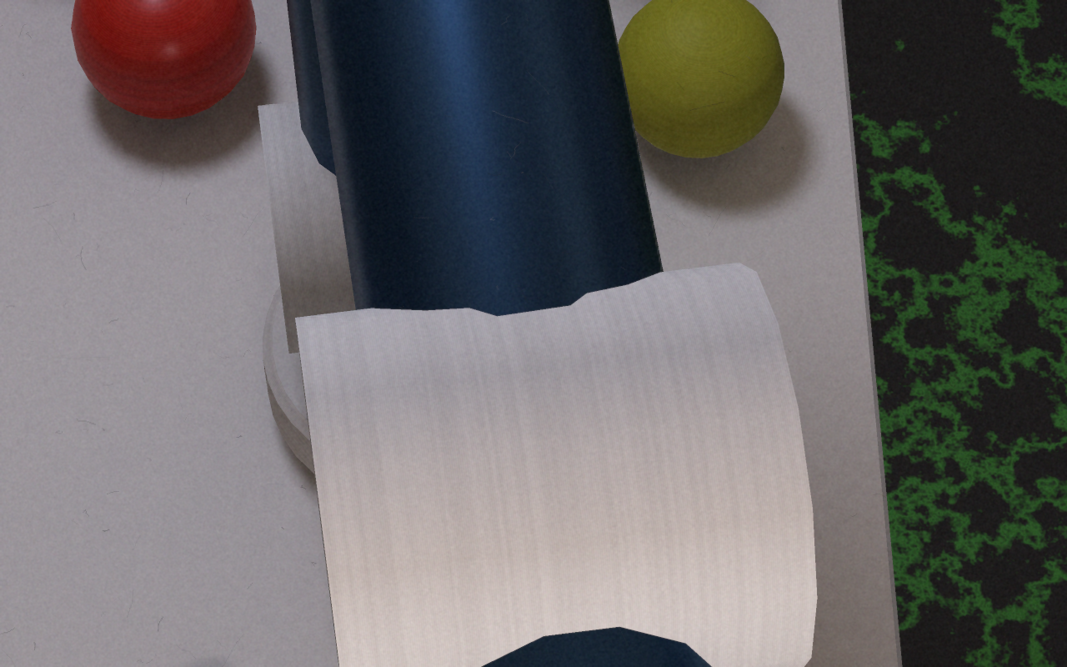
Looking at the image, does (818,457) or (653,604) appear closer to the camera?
(653,604)

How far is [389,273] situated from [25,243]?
0.535 m

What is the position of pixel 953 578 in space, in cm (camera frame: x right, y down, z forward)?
(31.8, 18.5, 195.7)

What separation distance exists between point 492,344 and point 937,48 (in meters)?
1.745

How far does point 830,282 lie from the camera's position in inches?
41.17

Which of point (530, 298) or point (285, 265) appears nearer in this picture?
point (530, 298)

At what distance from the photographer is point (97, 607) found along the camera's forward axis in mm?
968

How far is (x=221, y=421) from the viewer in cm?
100.9

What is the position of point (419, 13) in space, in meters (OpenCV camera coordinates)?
(-0.025, -0.069, 0.557)

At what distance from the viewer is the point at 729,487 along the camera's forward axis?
506 mm

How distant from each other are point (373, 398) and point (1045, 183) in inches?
66.93

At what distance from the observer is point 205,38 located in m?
1.032

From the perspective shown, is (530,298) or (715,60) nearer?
(530,298)

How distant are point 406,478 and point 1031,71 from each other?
5.817 ft

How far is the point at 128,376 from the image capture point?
40.08 inches

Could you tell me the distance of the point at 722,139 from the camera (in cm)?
103.7

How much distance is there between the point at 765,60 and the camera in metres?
1.030
